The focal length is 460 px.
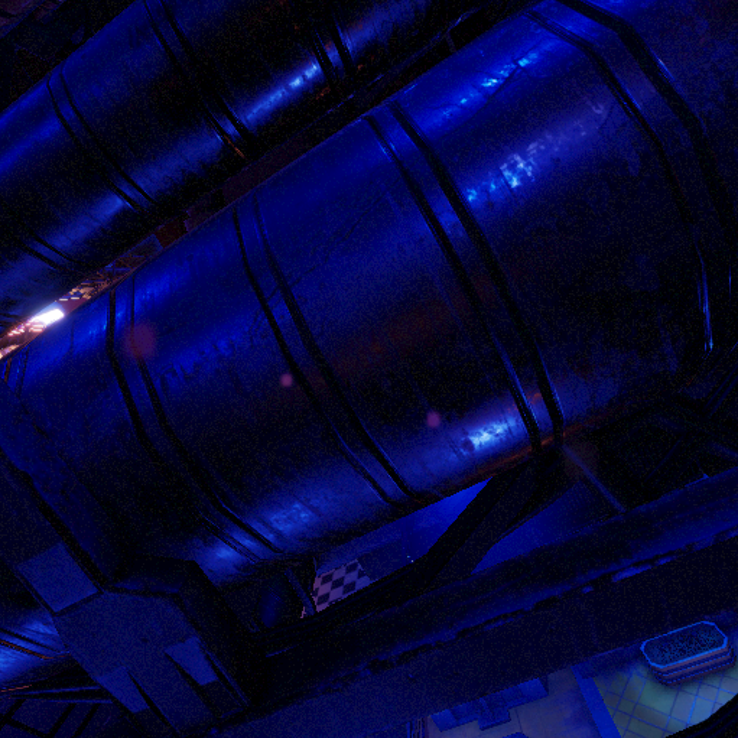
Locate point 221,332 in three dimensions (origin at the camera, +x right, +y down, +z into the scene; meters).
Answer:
(-0.41, -0.10, 1.28)

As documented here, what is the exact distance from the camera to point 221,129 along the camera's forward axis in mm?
1894

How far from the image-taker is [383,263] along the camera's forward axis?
119 cm

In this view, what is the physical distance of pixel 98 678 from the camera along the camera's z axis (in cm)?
119

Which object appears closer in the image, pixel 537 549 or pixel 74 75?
pixel 537 549

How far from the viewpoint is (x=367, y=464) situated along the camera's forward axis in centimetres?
133

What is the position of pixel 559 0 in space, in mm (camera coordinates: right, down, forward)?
(492, -952, 1288)

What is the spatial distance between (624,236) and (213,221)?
3.85ft

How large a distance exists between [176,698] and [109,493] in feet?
1.99

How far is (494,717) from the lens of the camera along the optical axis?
1517 centimetres

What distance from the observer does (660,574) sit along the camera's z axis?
102 centimetres

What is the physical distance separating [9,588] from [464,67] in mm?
2116

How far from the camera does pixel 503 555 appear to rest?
1609cm

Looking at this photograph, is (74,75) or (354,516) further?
(74,75)

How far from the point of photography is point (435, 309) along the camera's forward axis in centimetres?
118

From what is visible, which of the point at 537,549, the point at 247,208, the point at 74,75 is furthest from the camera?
the point at 74,75

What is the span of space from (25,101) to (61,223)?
46 cm

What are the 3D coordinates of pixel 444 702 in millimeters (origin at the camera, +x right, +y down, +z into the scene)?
(188, 845, 1126)

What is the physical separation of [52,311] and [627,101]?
73279mm

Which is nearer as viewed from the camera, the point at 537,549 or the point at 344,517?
the point at 537,549

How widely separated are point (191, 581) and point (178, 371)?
0.58 m

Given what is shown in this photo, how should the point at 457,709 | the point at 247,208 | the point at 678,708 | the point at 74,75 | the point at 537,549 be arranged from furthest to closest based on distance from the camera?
the point at 457,709
the point at 678,708
the point at 74,75
the point at 247,208
the point at 537,549

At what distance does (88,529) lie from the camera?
3.61 ft
